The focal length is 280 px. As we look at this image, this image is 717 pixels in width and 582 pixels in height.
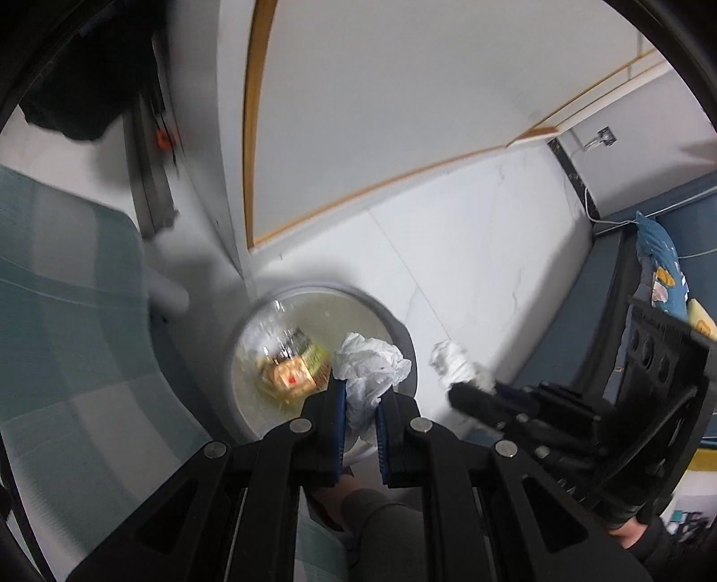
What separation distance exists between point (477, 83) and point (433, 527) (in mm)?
391

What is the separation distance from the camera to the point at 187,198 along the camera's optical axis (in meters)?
0.425

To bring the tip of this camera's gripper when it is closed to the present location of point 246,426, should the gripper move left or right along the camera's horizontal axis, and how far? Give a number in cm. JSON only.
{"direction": "left", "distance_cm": 10.5}

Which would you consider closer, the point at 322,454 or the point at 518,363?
the point at 322,454

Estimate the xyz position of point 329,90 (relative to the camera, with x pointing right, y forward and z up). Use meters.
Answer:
(-0.021, 0.158, 0.160)

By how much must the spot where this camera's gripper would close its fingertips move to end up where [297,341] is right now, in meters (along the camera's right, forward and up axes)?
(-0.093, 0.291, -0.020)

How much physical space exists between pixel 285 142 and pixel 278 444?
0.221 meters

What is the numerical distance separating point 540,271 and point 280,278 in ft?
2.361

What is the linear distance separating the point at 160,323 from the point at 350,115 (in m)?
0.319

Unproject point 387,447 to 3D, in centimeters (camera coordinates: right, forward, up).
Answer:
(0.8, 7.1, -4.0)

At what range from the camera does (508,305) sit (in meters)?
0.616

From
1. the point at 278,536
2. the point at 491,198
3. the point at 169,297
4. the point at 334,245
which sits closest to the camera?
the point at 278,536

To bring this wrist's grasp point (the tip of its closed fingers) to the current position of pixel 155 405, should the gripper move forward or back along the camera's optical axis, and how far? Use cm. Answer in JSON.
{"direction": "forward", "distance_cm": 3.2}

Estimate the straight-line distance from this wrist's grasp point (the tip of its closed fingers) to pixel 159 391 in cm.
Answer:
18.1

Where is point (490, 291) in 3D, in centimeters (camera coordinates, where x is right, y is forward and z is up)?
(31.5, 60.0, 3.5)

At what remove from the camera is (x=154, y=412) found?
0.154 meters

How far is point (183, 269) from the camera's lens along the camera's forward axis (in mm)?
407

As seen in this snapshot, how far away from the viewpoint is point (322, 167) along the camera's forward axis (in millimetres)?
277

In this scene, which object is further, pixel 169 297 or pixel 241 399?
pixel 169 297

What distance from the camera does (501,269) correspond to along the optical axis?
2.054ft

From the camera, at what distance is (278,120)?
0.538 ft

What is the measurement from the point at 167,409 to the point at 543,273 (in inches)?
35.79

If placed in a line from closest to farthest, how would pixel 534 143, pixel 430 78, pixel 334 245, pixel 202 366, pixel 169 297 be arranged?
pixel 430 78, pixel 169 297, pixel 202 366, pixel 334 245, pixel 534 143

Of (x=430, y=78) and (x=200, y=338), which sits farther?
(x=200, y=338)

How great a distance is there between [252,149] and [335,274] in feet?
1.025

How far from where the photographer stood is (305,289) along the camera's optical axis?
28.5 centimetres

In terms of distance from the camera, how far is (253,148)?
7.08 inches
